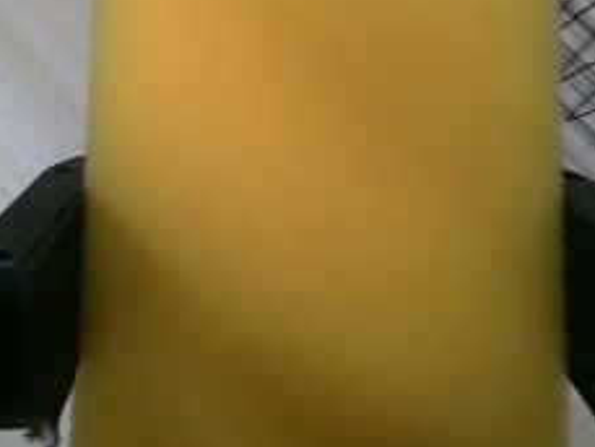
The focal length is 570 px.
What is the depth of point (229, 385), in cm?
7.5
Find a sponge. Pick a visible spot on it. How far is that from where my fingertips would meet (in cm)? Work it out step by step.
Where the fingertips would meet: pixel (295, 178), depth ≈ 11.2 cm
Sponge: pixel (326, 157), depth ≈ 7.6 cm
Ahead = object depth - fingertip depth = 7.6 - 11.2 = -3.6 cm
Right of the fingertips ≈ 0.1 cm
Down from the fingertips ≈ -0.5 cm
Straight-line distance = sqrt(ahead^2 + right^2 + down^2) = sqrt((-3.6)^2 + 0.1^2 + (-0.5)^2) = 3.6 cm
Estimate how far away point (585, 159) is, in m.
0.189
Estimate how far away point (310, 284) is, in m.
0.075
